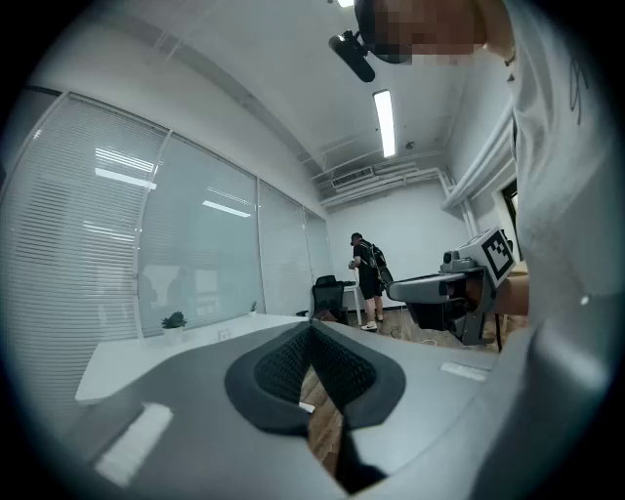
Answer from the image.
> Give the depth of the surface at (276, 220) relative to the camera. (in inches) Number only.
72.0
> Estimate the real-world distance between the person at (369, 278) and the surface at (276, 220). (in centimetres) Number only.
170.2
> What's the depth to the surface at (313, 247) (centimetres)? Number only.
261.5
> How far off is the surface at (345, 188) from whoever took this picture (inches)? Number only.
118.3
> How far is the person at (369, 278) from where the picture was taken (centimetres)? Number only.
229.4
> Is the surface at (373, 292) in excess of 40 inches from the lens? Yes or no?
Yes
